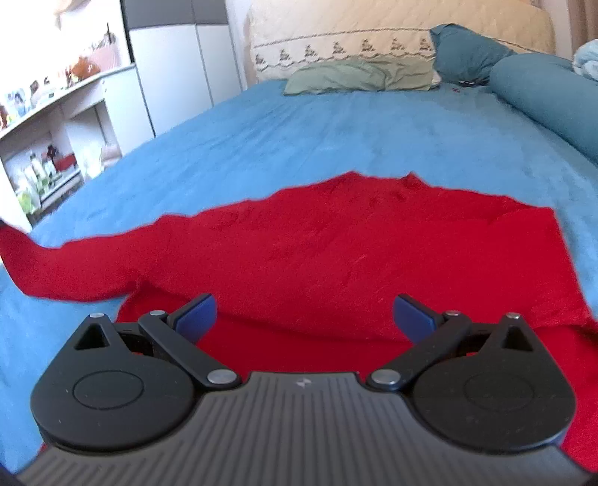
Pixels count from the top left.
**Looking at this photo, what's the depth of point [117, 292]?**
22.4 cm

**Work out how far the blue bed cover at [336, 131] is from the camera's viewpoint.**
53.6 cm

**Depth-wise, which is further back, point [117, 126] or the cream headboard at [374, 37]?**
the cream headboard at [374, 37]

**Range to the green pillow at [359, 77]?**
94.8 cm

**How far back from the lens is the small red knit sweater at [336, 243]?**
23.2 cm

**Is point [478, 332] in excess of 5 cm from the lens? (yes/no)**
yes

